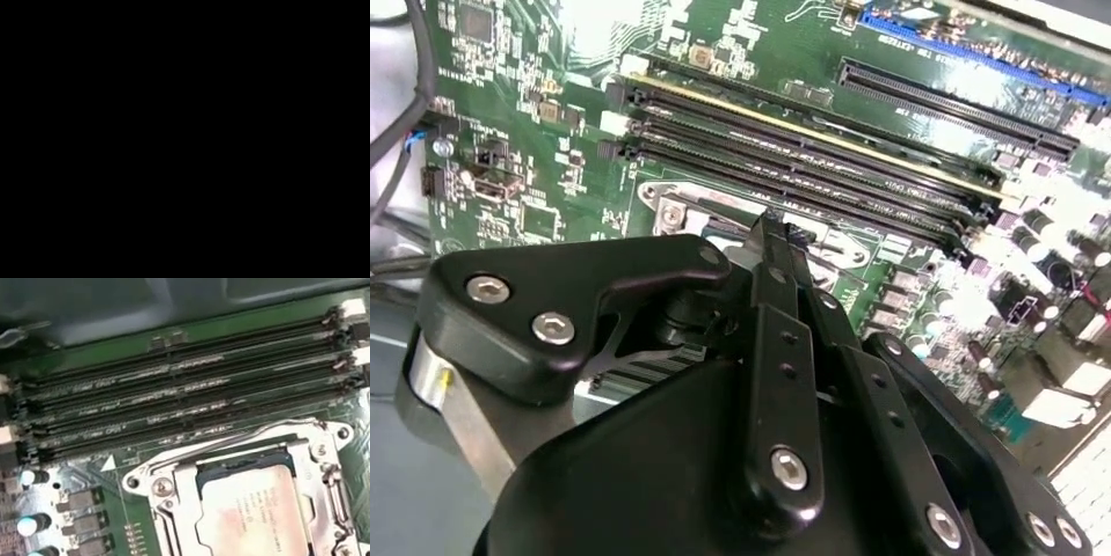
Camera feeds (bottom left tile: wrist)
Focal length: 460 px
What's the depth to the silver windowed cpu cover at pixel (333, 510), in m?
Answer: 0.188 metres
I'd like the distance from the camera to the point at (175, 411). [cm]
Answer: 20.3 centimetres
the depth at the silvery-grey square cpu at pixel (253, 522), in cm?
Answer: 18.8 centimetres
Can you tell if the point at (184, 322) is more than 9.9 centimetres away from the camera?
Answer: yes
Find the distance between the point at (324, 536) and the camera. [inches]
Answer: 7.3 inches
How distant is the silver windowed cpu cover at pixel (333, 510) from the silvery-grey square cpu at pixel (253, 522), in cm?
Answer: 3.6 centimetres
